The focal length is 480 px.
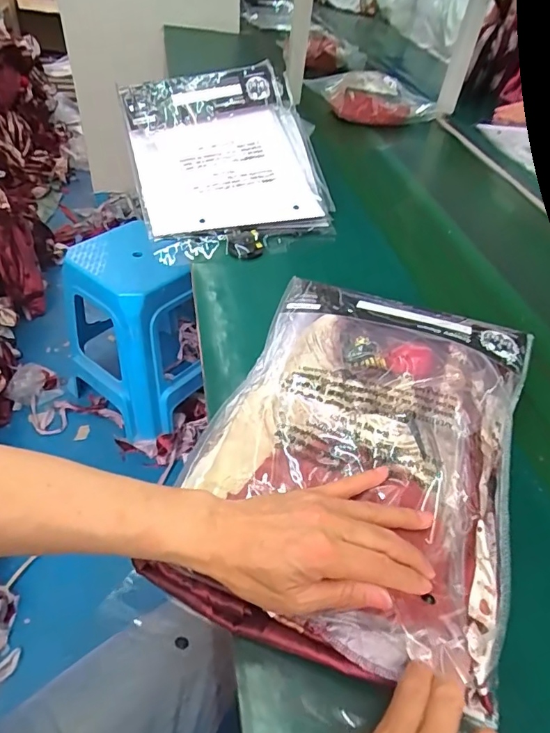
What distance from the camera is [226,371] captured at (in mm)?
595

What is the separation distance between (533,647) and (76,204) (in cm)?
258.7

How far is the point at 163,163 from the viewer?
34.78 inches

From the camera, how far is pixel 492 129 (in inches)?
49.75

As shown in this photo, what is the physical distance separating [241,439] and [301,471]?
0.224 feet

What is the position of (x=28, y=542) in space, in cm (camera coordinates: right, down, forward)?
(-16.1, 11.6, 31.7)

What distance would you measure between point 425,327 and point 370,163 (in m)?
0.92

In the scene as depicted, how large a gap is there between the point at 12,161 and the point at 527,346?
8.508ft

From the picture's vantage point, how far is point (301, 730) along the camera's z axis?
34.7cm

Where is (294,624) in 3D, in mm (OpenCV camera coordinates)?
(15, 200, 375)

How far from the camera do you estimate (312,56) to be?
1.42 metres

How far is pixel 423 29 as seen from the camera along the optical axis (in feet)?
7.08

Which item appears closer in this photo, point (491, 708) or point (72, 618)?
point (491, 708)

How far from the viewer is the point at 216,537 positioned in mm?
331

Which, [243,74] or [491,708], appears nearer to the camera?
[491,708]

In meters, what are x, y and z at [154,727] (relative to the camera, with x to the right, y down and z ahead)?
(-0.120, 0.358, 0.480)

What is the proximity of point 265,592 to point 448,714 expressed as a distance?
136mm

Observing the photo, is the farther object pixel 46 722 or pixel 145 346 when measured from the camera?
pixel 145 346

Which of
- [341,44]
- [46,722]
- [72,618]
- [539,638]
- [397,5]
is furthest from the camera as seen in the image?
[397,5]

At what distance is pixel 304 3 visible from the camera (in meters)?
1.08

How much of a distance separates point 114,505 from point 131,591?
0.96m

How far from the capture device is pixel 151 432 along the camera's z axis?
54.54 inches

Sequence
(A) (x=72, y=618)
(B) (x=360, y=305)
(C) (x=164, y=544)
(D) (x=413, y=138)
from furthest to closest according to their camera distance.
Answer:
(D) (x=413, y=138)
(A) (x=72, y=618)
(B) (x=360, y=305)
(C) (x=164, y=544)
